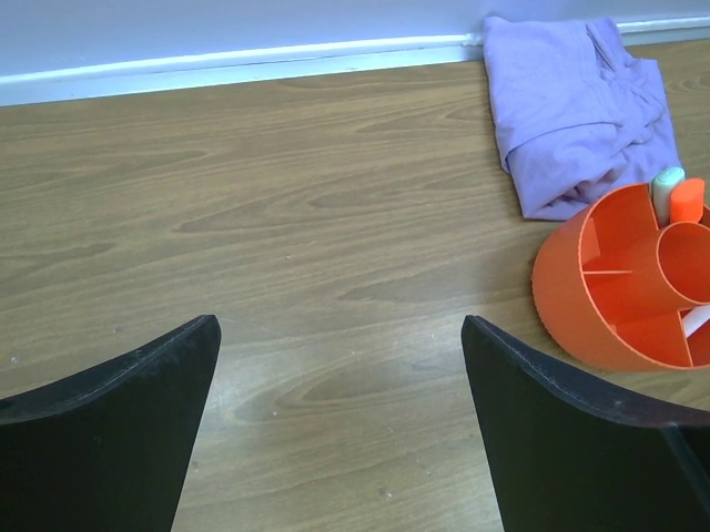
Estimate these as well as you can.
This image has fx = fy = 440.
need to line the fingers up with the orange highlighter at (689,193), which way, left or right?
Right.
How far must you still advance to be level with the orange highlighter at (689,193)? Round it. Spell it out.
Seventeen centimetres.
